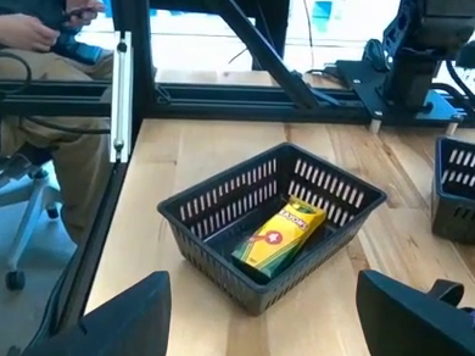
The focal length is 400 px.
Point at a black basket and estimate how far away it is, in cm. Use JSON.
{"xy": [217, 212], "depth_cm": 34.4}
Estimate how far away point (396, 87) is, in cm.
52.6
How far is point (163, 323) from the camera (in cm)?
9.5
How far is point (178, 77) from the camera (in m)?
0.63
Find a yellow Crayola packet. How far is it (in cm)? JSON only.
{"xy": [263, 255], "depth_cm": 32.0}
